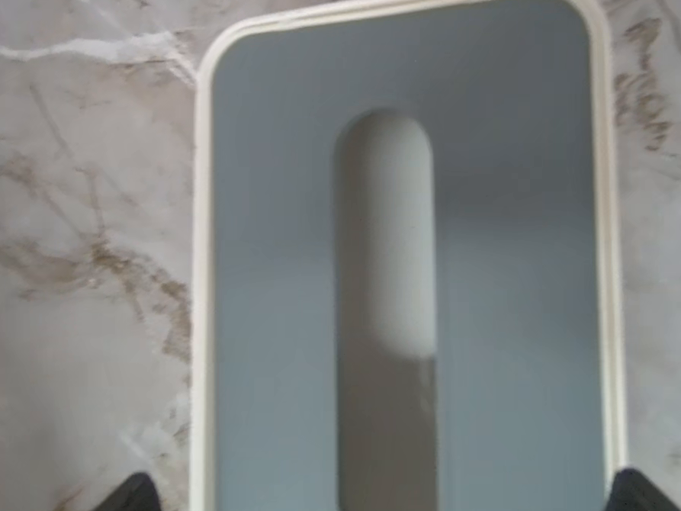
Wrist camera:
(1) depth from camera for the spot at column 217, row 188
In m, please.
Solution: 0.168 m.
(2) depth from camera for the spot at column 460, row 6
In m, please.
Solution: 0.134 m.
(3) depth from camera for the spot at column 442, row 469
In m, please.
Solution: 0.140 m.
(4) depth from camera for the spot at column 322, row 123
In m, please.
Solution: 0.153 m.
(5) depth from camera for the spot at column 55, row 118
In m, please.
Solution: 0.274 m.
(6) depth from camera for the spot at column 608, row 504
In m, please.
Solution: 0.096 m.
